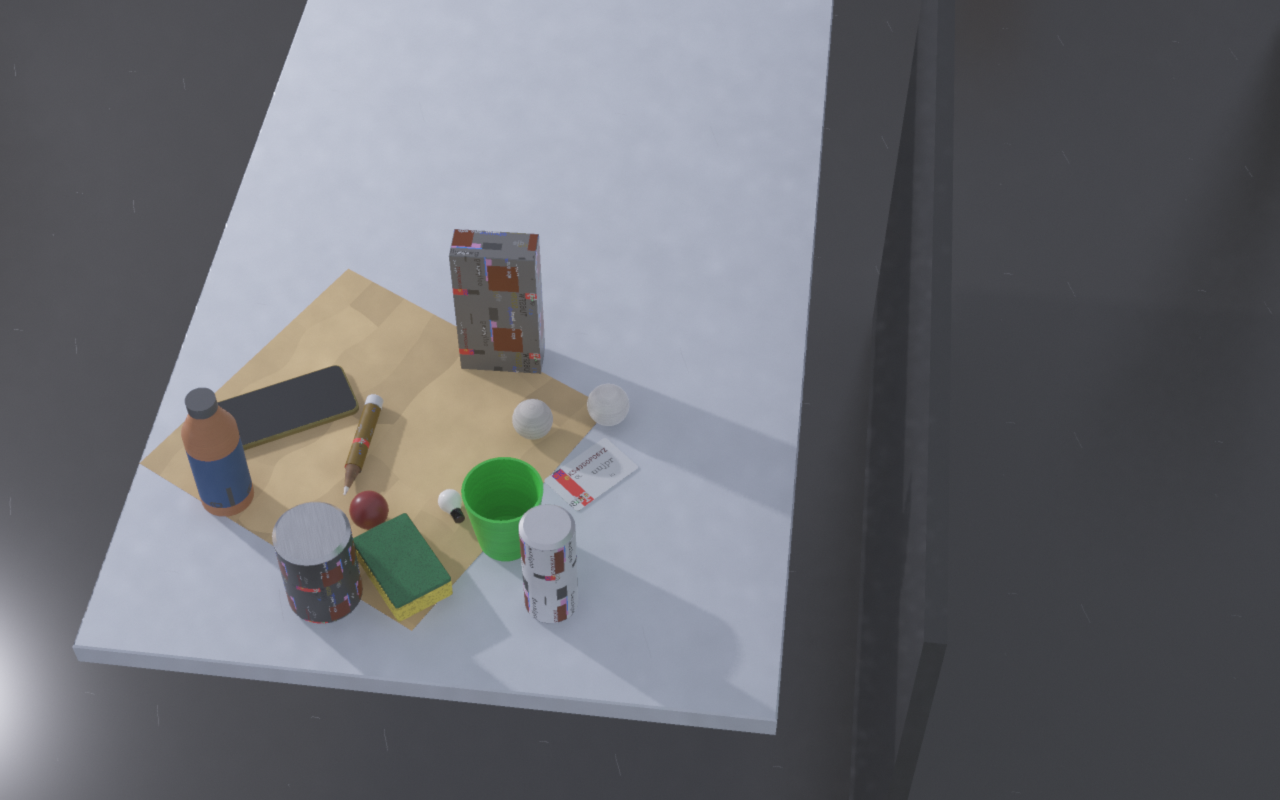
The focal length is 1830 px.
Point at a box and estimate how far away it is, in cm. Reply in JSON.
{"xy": [498, 300], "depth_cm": 191.1}
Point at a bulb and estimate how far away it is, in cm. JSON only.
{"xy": [452, 504], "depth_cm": 186.3}
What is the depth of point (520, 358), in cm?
198.1
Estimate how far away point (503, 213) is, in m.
2.156
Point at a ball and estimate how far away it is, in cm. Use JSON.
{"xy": [608, 404], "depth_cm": 192.1}
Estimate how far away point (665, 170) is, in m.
2.204
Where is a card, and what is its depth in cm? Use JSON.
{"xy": [591, 474], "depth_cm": 191.2}
